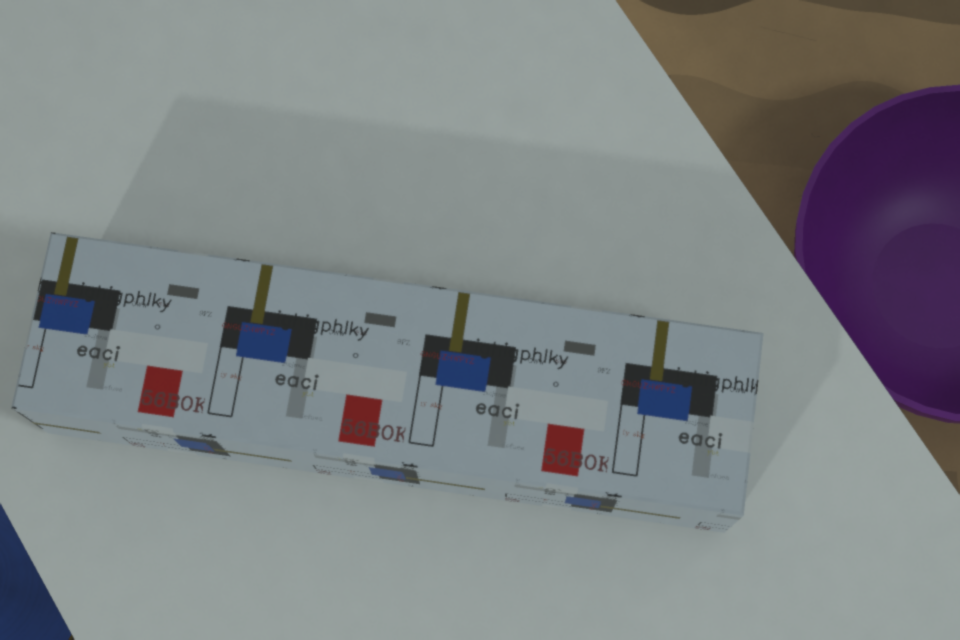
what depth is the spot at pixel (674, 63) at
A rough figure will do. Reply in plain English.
Roughly 31 inches from the viewpoint.
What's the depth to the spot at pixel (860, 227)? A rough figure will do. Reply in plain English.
It's roughly 30 inches from the lens.
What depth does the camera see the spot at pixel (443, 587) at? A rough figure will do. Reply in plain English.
It's about 17 inches away.
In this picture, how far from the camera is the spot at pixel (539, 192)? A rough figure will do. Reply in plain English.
The camera is 18 inches from the spot at pixel (539, 192).
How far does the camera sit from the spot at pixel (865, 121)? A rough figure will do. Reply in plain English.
I'd estimate 28 inches.
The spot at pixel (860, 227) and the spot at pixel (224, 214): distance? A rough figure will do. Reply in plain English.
~15 inches
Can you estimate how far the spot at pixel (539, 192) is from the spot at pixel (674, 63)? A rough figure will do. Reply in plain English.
approx 14 inches
